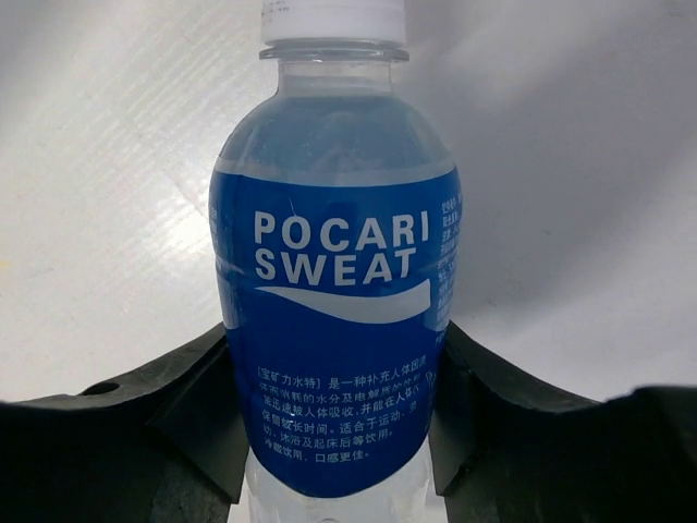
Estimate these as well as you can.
**What's the depth of the Pocari Sweat bottle at [334, 218] in this frame? A rough figure will do.**
About 0.08 metres.

**What's the depth of the surface at [668, 58] in this frame? A rough figure will do.**
About 0.11 metres.

**What's the depth of the surface at [330, 130] in this frame? A rough figure will do.**
About 0.08 metres.

**What's the depth of the surface at [246, 165] in this frame? A rough figure will do.**
About 0.08 metres.

**What's the depth of the surface at [185, 88] in this frame? A rough figure will do.**
About 0.13 metres.

**What's the depth of the surface at [535, 246] in this frame? A rough figure will do.**
About 0.13 metres.

